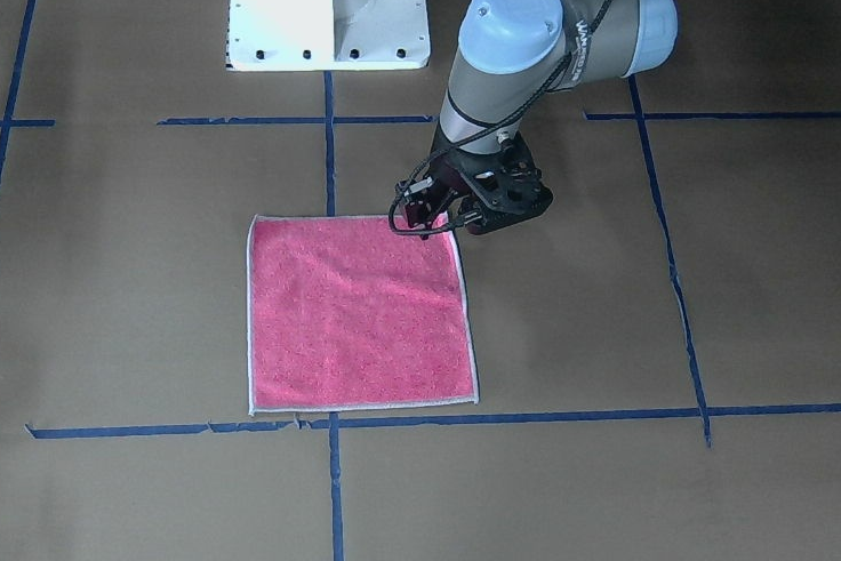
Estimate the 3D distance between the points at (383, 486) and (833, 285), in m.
0.582
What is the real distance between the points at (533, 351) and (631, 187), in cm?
25.9
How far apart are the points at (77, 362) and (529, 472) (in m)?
0.495
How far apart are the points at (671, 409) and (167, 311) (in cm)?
56.6
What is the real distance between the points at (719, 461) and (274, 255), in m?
0.539
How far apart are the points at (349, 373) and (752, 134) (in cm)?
61.5
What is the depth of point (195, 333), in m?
0.874
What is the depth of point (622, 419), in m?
0.850
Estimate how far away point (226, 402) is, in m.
0.841
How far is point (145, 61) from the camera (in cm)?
101.9
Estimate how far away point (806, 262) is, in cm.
94.1
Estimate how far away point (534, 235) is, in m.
0.939
